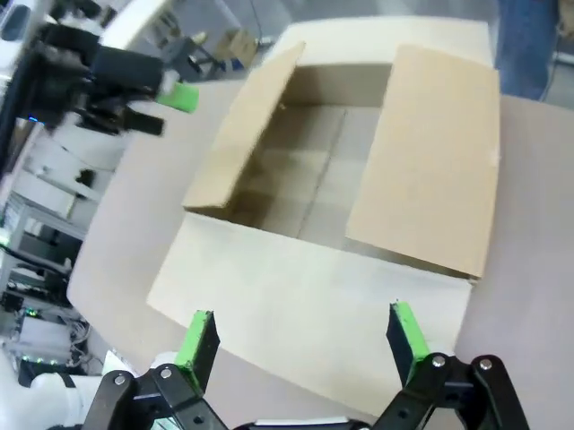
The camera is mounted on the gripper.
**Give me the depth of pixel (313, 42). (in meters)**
0.447 m.

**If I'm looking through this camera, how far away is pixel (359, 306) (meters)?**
0.277 m.

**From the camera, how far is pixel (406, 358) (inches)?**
4.2 in.

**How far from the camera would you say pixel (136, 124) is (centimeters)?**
31.6 cm.

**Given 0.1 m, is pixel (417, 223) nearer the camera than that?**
No.

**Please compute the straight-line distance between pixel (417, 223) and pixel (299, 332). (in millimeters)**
145 mm.

